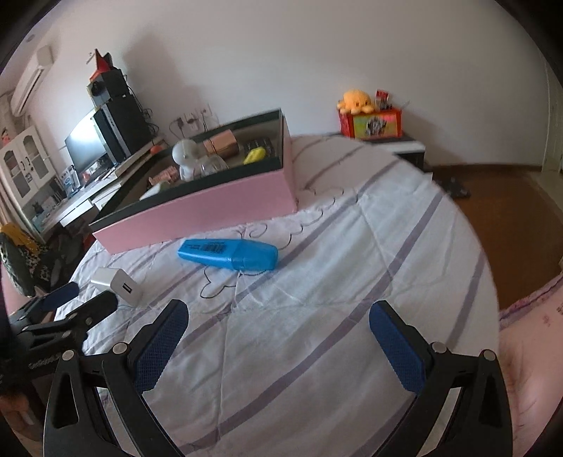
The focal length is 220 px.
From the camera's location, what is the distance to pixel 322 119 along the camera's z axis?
1095 mm

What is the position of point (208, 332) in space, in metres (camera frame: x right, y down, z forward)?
(-0.046, 0.061, 0.131)

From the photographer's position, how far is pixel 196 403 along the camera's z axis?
0.095m

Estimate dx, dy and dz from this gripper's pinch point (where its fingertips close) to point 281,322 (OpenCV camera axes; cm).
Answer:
(0.2, 1.2, -0.6)

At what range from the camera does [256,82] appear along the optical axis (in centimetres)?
95.0

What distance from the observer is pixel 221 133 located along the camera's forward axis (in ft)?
1.063

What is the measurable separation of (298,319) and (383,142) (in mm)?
1099

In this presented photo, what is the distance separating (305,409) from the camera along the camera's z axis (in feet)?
0.270

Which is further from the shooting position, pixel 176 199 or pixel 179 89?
pixel 179 89

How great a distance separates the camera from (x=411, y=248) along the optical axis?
0.131m

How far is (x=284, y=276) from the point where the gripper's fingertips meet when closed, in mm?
22

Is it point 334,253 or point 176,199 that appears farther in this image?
point 176,199

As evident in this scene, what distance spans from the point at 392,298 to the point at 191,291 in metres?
0.145

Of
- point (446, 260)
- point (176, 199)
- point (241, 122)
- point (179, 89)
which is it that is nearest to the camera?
point (446, 260)

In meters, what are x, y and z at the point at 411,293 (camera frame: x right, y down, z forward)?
(0.081, 0.032, 0.109)

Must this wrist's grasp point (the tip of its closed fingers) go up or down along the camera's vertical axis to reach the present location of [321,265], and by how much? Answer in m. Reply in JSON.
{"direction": "up", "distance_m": 0.020}

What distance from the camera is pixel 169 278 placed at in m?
0.181

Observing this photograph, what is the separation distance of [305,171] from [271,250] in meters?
0.132

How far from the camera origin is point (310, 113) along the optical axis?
1.072 m

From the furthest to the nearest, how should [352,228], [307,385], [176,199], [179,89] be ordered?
[179,89]
[176,199]
[352,228]
[307,385]

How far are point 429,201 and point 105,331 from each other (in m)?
0.328

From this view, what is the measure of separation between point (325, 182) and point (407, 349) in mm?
184

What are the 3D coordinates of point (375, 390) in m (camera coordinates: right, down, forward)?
(0.048, 0.073, 0.079)

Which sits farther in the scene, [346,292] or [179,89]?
[179,89]

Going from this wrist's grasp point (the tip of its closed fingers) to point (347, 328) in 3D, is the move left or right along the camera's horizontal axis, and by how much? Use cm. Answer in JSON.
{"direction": "right", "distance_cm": 3.8}

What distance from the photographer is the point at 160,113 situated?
1.040m

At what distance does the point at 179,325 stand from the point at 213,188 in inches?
4.82
